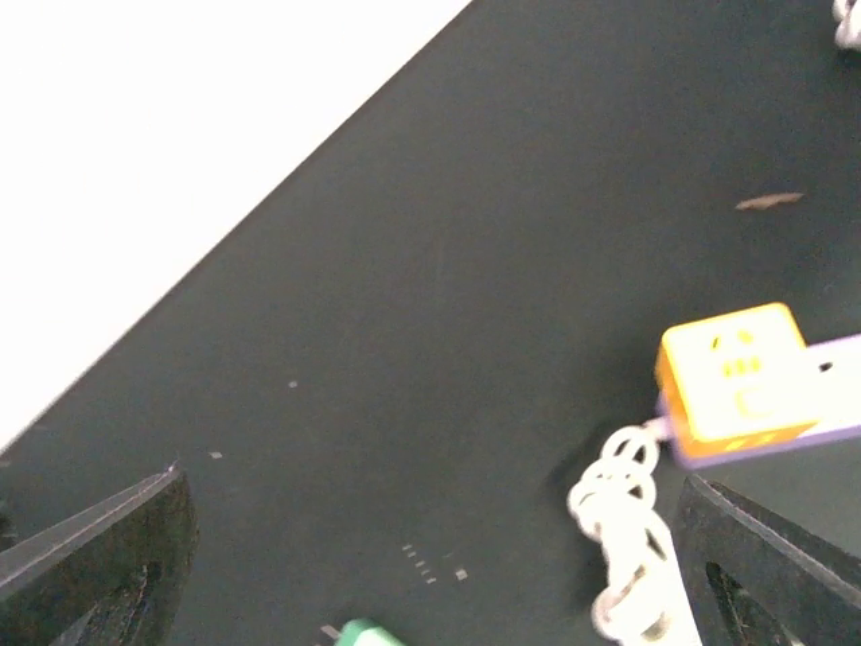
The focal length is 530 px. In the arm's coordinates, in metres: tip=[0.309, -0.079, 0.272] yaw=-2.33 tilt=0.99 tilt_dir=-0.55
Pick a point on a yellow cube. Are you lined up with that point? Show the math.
Yellow cube: at (733, 373)
Spot straight below the gripper: (569, 588)
Gap right in the picture ≈ 0.097 m
Gap up in the picture ≈ 0.088 m
Picture right, in the arm's axes = (cos(yaw), sin(yaw)) = (cos(-2.33), sin(-2.33)) = (-0.688, -0.725)
Picture up, in the arm's axes = (-sin(yaw), cos(yaw)) = (0.725, -0.688)
Move = gap right × picture right + gap up × picture up = 0.097 × (-0.688, -0.725) + 0.088 × (0.725, -0.688) = (-0.003, -0.131) m
New position = tip + move = (0.309, -0.079) + (-0.003, -0.131) = (0.306, -0.210) m
Distance to move = √((-0.003)² + (-0.131)²) = 0.131 m
Lined up (within 0.02 m)? 0.131 ≥ 0.02, so no
